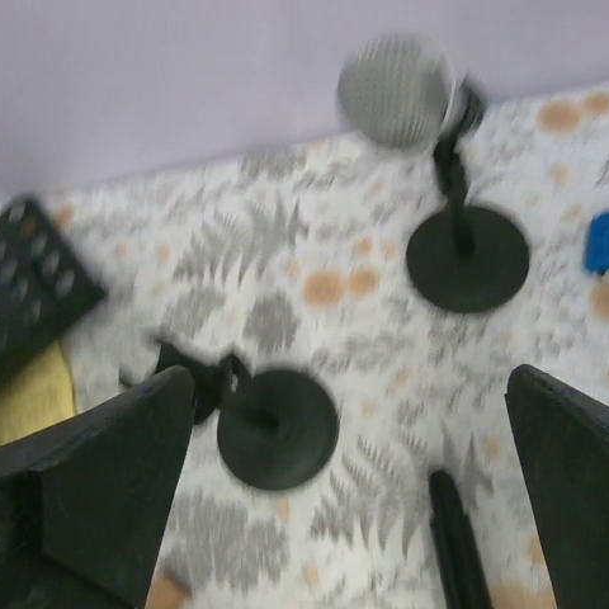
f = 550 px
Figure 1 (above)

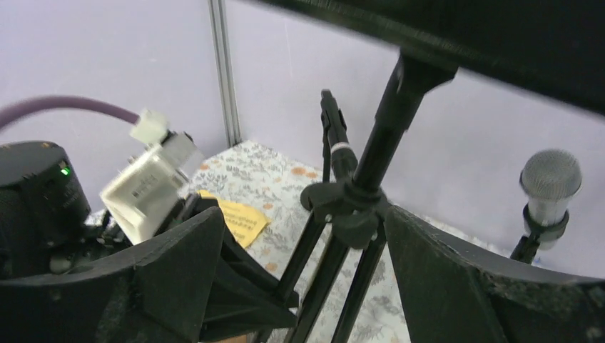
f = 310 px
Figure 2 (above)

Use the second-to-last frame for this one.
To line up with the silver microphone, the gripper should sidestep right.
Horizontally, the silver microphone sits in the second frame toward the right.
